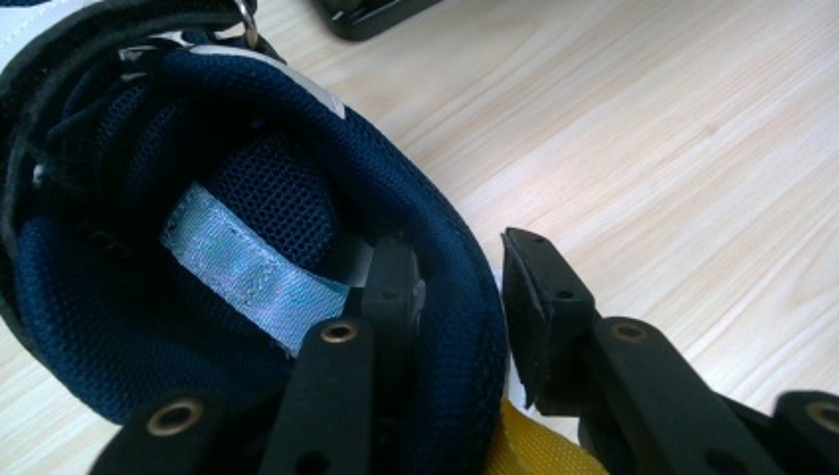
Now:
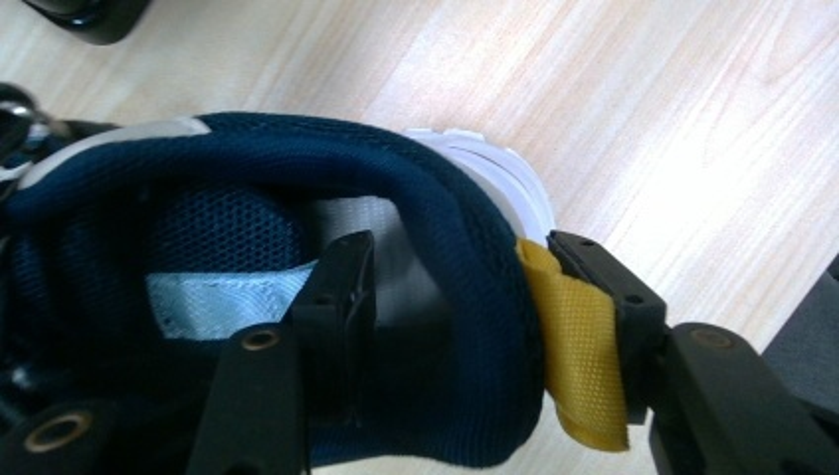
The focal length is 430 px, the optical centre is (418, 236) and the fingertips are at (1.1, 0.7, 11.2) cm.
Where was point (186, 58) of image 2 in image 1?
[396, 73]
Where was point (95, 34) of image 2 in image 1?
[338, 31]
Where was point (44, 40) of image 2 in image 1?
[301, 25]
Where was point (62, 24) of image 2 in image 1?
[325, 17]
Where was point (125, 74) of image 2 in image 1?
[346, 66]
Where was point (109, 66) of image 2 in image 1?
[337, 57]
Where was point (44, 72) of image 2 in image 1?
[289, 44]
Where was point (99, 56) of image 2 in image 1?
[333, 49]
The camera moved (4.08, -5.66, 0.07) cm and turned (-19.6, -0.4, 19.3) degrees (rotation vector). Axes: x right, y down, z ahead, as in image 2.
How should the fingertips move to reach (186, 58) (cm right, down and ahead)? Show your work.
Same point in image 1: (396, 73)
Lens distortion: small
With the camera's turn undone = (396, 73) rotated by (19.6, 0.4, -19.3) degrees = (302, -104)
Shift in y = -104 − 58 = -162 px
Pixels from centre = -104 − 236 = -340 px
Depth = (focal length × move down − pixels from centre × move ahead) / shift = (430 × (-5.66) − (-340) × 0.07) / (-162) = (-2433.8 − (-23.8)) / (-162) = -2410 / (-162) = 14.9 cm
Right of the camera = (x − centre x) × depth / focal length = (186 − 418) × 14.9 / 430 = -8.0 cm
Down from the camera = (y − centre y) × depth / focal length = (58 − 236) × 14.9 / 430 = -6.2 cm
From the fingertips = (right, down, depth) − fingertips = (-8.0, -6.2, 14.9) − (1.1, 0.7, 11.2) = (-9.1, -6.9, 3.7) cm
Is that point where the fingertips would close? no
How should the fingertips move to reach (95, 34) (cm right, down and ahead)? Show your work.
Same point in image 1: (338, 31)
Lens distortion: small
With the camera's turn undone = (338, 31) rotated by (19.6, 0.4, -19.3) degrees = (213, -137)
Shift in y = -137 − 34 = -171 px
Pixels from centre = -137 − 236 = -373 px
Depth = (focal length × move down − pixels from centre × move ahead) / shift = (430 × (-5.66) − (-373) × 0.07) / (-171) = (-2433.8 − (-26.11)) / (-171) = -2407.69 / (-171) = 14.1 cm
Right of the camera ≈ -10.7 cm
Down from the camera ≈ -6.7 cm
From the fingertips = (right, down, depth) − fingertips = (-10.7, -6.7, 14.1) − (1.1, 0.7, 11.2) = (-11.8, -7.4, 2.9) cm
Is that point where the fingertips would close? no
